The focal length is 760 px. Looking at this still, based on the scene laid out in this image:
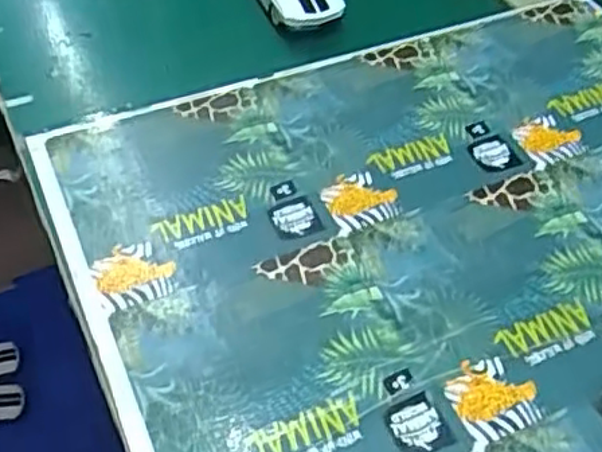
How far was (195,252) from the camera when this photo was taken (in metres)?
0.440

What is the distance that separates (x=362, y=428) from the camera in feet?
1.257

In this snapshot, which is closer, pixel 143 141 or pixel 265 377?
pixel 265 377

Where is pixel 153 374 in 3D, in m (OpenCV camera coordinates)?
(-0.075, 0.076, 0.389)

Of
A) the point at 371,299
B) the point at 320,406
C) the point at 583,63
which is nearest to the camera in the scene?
the point at 320,406

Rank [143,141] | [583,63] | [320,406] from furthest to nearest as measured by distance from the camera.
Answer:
[583,63] → [143,141] → [320,406]

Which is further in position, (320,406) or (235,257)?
(235,257)

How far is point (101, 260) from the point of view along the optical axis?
16.94 inches

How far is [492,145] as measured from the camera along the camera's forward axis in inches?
20.12

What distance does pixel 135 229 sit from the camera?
1.461ft

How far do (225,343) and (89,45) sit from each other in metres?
0.276

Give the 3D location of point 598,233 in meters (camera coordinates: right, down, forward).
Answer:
(0.179, 0.004, 0.469)

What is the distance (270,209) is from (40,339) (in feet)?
2.705

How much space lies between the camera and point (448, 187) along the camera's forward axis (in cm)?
48.3

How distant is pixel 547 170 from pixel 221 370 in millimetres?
253

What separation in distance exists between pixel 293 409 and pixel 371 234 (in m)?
0.121

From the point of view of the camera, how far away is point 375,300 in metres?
0.429

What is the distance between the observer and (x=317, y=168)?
19.16 inches

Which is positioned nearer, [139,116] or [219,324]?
[219,324]

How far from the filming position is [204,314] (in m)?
0.414

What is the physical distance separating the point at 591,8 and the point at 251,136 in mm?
306

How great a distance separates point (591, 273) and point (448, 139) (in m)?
0.126

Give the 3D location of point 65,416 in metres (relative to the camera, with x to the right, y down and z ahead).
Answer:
(-0.345, 0.278, 1.111)
